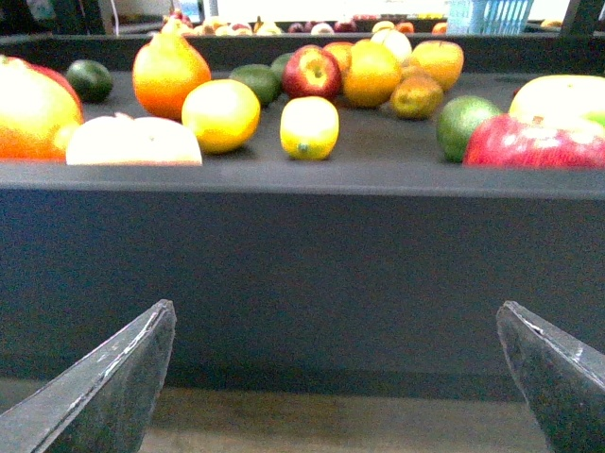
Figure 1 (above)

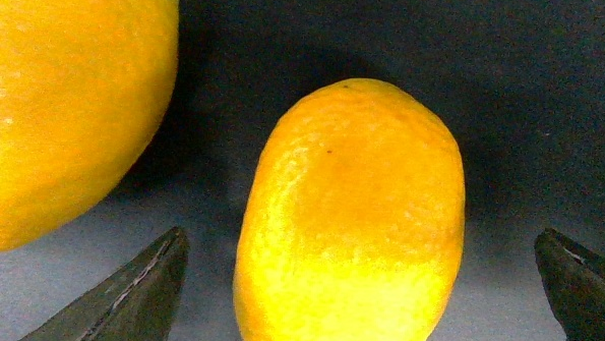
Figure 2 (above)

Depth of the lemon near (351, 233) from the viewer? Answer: 83mm.
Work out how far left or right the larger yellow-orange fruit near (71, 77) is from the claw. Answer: Left by 58mm.
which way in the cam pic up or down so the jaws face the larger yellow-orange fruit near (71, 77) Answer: Up.
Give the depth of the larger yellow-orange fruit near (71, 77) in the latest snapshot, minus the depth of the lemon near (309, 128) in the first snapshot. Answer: -270mm.
